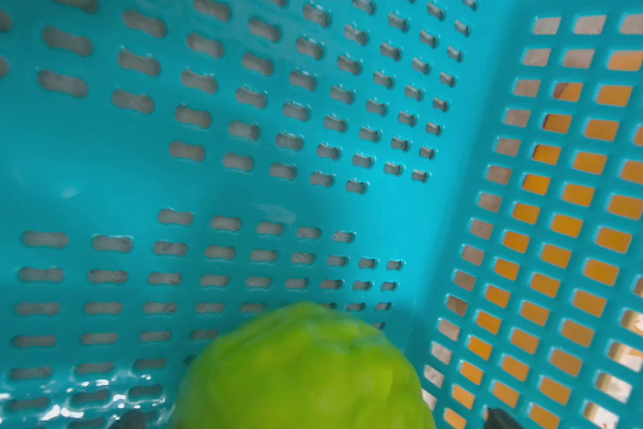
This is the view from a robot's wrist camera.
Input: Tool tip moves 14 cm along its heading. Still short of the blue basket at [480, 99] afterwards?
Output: no
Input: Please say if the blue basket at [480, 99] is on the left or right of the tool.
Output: Right, that's it.
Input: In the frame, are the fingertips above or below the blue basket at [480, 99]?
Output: In the frame, the fingertips are below the blue basket at [480, 99].
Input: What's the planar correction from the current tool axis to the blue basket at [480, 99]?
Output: Go 6.6 cm to the right and 5.6 cm up.
